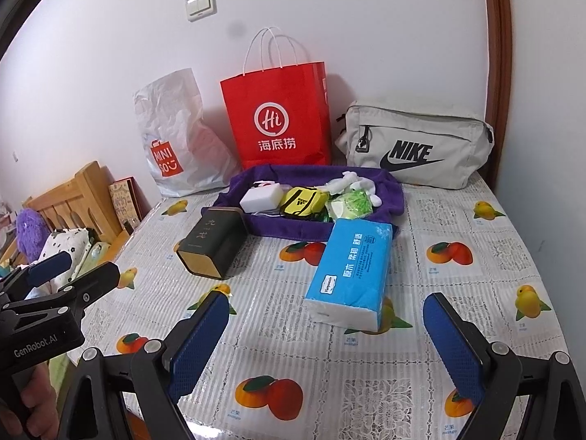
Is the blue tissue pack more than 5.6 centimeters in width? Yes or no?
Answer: Yes.
